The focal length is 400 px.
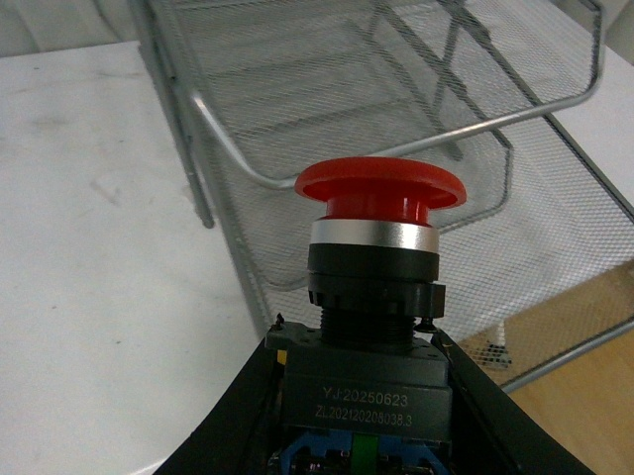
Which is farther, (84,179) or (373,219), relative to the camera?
(84,179)

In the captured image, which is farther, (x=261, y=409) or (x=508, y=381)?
(x=508, y=381)

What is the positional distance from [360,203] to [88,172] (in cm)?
37.7

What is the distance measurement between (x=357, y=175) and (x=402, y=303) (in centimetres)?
2.6

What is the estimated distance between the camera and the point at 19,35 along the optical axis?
406mm

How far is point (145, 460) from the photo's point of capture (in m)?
0.258

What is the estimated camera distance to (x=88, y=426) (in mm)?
265

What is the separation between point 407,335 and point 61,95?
19.30 inches

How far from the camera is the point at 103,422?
0.267 meters

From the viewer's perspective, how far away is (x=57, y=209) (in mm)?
352

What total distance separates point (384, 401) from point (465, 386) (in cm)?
1.7

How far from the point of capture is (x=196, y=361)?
0.295 metres

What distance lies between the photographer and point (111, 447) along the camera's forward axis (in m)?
0.260

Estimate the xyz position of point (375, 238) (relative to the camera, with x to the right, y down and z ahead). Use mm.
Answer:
(11, -1, 77)

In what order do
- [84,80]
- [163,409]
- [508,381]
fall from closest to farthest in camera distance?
[508,381]
[163,409]
[84,80]

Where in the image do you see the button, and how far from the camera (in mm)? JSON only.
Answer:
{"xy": [379, 188], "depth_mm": 79}

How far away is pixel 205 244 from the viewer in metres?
0.347

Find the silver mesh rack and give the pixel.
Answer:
(237, 157)

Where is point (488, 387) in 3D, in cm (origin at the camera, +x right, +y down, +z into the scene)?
(3.3, 2.8, 7.5)
